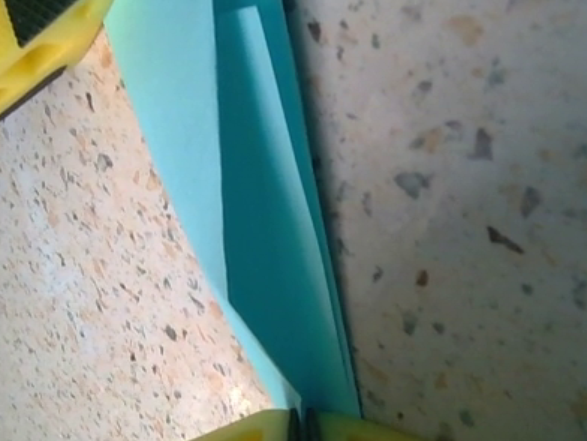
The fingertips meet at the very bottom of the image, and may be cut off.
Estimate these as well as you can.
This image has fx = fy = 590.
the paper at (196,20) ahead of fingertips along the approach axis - 0.01 m
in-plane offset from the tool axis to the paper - 0.01 m left, then 0.06 m up
